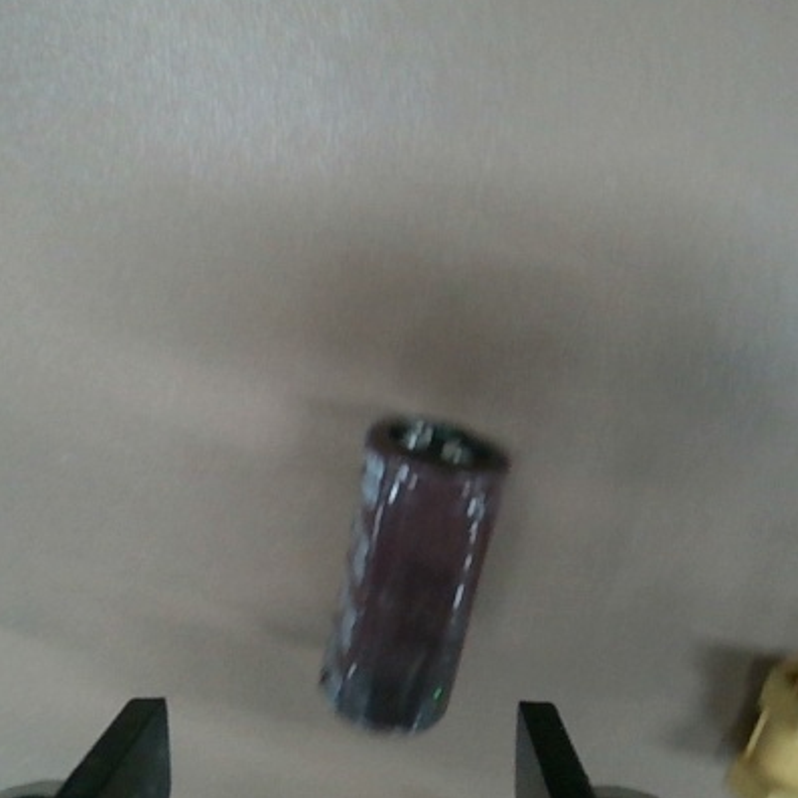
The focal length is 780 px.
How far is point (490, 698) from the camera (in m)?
0.20
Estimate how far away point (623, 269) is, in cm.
16.0
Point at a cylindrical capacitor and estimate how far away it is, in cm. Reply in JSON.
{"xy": [414, 573], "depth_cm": 15.8}
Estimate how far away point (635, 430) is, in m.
0.17
